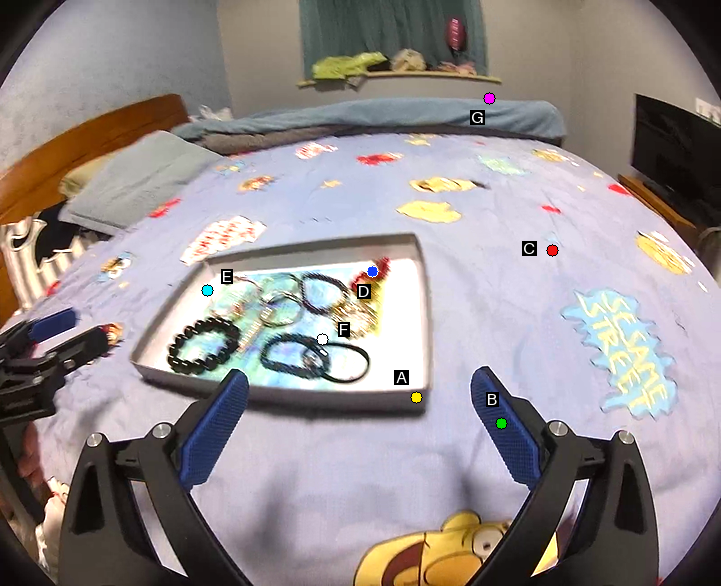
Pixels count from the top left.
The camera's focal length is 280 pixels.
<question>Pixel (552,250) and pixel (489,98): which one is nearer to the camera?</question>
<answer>pixel (552,250)</answer>
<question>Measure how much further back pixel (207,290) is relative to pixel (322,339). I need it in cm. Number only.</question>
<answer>9.4</answer>
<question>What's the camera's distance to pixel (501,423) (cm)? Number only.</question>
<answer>7.9</answer>
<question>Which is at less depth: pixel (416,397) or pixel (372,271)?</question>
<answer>pixel (416,397)</answer>
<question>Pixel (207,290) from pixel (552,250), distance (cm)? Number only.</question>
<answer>46.4</answer>
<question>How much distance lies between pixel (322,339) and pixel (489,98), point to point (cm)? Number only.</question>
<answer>234.8</answer>
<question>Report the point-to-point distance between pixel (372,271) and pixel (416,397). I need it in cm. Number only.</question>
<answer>16.7</answer>
